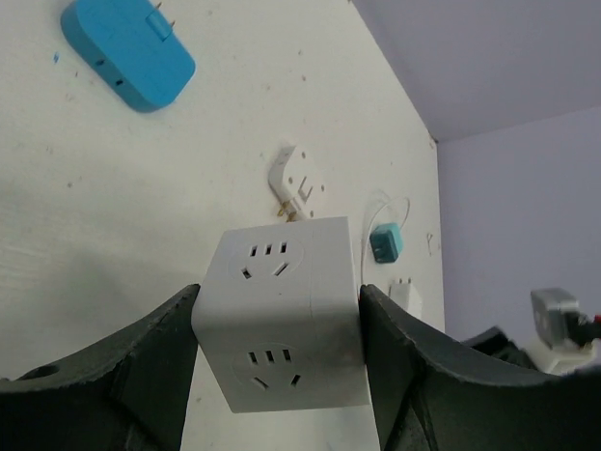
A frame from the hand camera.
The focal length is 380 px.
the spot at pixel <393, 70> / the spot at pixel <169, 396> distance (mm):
705
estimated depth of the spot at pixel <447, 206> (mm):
867
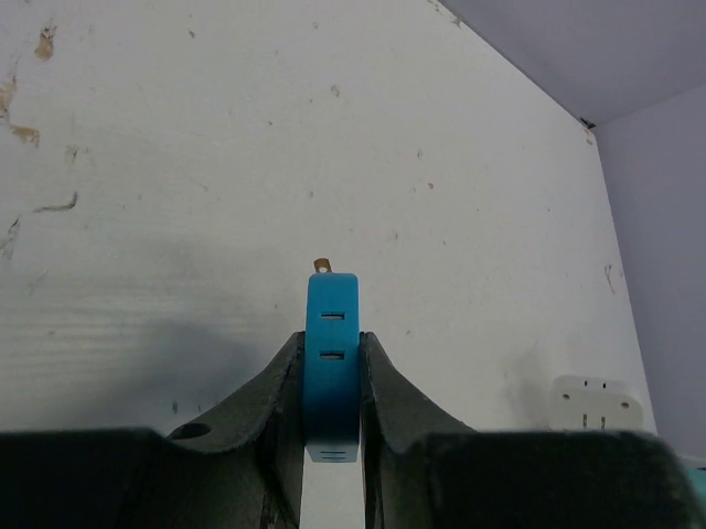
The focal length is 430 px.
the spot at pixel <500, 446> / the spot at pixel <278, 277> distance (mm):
199
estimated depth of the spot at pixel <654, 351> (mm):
719
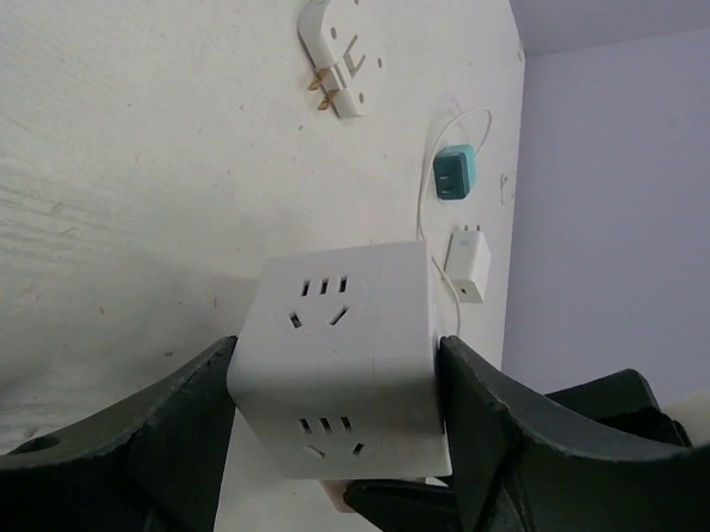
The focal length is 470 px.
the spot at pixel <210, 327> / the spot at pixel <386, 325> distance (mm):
98
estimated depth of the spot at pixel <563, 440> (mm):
70
